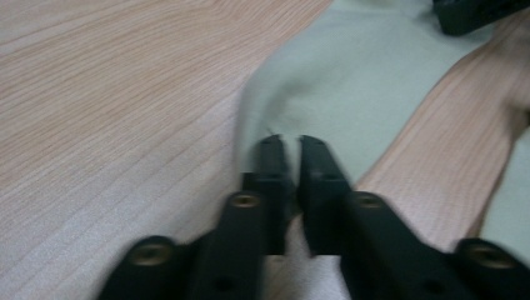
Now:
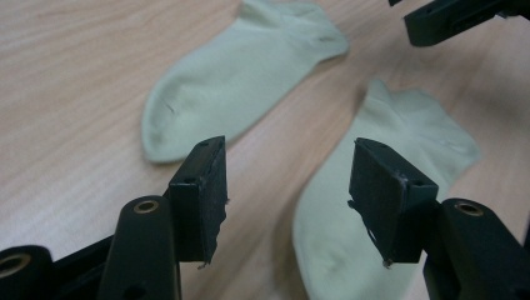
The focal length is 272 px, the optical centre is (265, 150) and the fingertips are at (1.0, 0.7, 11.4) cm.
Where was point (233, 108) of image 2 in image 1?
[352, 127]
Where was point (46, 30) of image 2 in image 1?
[89, 13]
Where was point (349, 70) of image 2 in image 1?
[493, 68]
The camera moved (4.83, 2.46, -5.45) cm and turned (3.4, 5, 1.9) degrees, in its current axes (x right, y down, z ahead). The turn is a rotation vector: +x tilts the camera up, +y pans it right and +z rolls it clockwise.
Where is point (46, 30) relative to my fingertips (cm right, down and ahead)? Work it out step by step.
Same point in image 1: (89, 13)
Lens distortion: small
Without the rotation = (89, 13) rotated by (-3.4, -5, -1.9) degrees = (54, 31)
Parallax in x = 54 - 46 = 8 px, too small to triangulate
Depth by eye ~ 18.9 cm
Right of the camera = (x - centre x) * depth / focal length = (46 - 265) * 18.9 / 272 = -15.2 cm
Down from the camera = (y - centre y) * depth / focal length = (30 - 150) * 18.9 / 272 = -8.3 cm
From the fingertips = (right, down, depth) - fingertips = (-15.2, -8.3, 18.9) - (1.0, 0.7, 11.4) = (-16.2, -9.0, 7.5) cm
Between the fingers? no
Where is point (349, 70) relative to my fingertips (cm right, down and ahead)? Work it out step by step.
Same point in image 1: (493, 68)
Lens distortion: small
Without the rotation = (493, 68) rotated by (-3.4, -5, -1.9) degrees = (450, 83)
Parallax in x = 450 - 349 = 101 px
Pixels from centre = 450 - 265 = 185 px
Depth = (focal length * move right - pixels from centre * move ahead) / parallax = (272 * 4.83 - 185 * (-5.45)) / 101 = (1313.76 - (-1008.25)) / 101 = 2322.01 / 101 = 23.0 cm
Right of the camera = (x - centre x) * depth / focal length = (349 - 265) * 23.0 / 272 = 7.1 cm
Down from the camera = (y - centre y) * depth / focal length = (70 - 150) * 23.0 / 272 = -6.8 cm
From the fingertips = (right, down, depth) - fingertips = (7.1, -6.8, 23.0) - (1.0, 0.7, 11.4) = (6.1, -7.5, 11.6) cm
Between the fingers? no
